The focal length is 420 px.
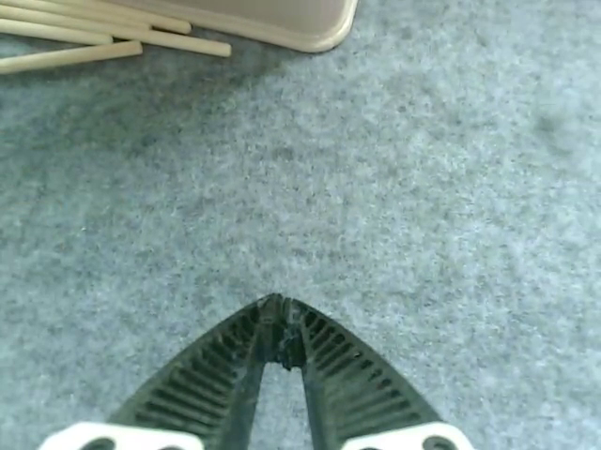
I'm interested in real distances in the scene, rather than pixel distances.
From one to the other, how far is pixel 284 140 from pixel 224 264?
0.056m

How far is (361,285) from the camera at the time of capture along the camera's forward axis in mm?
155

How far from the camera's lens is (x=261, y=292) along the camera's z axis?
153 mm

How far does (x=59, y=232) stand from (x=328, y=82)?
12.2 centimetres

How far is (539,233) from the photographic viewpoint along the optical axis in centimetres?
16.4

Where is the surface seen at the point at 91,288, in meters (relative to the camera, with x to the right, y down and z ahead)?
(-0.078, 0.022, 0.151)

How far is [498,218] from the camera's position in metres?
0.165

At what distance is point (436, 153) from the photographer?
0.569ft

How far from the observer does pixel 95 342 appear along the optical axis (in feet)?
0.478

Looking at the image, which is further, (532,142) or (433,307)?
(532,142)

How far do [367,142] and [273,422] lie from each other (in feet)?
0.362

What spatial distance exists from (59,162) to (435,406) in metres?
0.166

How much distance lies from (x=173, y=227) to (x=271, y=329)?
0.066 m

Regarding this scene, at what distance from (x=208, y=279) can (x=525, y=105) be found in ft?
0.492

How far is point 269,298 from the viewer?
12.8 cm

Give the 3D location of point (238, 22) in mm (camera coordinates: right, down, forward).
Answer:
(-32, -88, 183)

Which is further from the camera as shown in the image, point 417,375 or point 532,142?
point 532,142

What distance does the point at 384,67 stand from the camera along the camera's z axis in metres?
0.186

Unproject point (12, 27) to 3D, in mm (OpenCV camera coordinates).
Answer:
(-128, -85, 180)

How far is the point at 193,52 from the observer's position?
18.4 centimetres

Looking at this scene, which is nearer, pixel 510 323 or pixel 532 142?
pixel 510 323
